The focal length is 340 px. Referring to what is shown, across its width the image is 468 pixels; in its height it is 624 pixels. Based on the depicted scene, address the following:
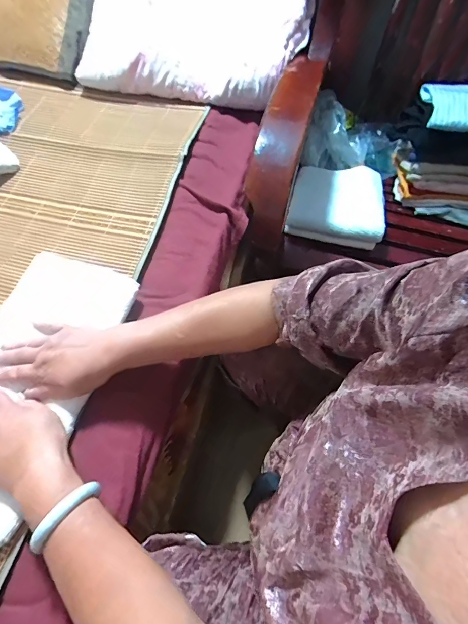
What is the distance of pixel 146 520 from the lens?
0.513 metres

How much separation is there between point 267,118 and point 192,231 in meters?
0.217

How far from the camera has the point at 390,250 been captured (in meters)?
0.697

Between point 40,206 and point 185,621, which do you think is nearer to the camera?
point 185,621

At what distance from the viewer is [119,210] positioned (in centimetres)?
58.9

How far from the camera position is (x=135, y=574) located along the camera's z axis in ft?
1.035

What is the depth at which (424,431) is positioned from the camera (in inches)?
8.97

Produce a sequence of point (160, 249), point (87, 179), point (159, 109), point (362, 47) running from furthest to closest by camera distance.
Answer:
point (362, 47) → point (159, 109) → point (87, 179) → point (160, 249)

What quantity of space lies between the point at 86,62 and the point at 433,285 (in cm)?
82.4

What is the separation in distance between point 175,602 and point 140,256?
1.404 feet

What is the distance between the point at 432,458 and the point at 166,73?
789mm

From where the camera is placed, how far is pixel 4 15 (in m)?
0.760

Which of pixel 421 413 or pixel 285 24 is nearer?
pixel 421 413

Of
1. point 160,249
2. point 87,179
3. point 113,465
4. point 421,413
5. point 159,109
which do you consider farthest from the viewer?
point 159,109

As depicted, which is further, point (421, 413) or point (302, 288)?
point (302, 288)

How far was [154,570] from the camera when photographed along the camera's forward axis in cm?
32.7

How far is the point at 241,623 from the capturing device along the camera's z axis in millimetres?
364

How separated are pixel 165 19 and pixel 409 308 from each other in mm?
792

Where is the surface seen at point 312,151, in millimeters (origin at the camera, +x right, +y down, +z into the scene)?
(180, -368, 780)

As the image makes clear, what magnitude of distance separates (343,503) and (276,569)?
71mm

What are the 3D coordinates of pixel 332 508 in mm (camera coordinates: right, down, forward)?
(76, 150, 260)

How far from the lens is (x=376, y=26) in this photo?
740 mm

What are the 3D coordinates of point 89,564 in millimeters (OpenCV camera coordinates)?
(-132, 231, 312)
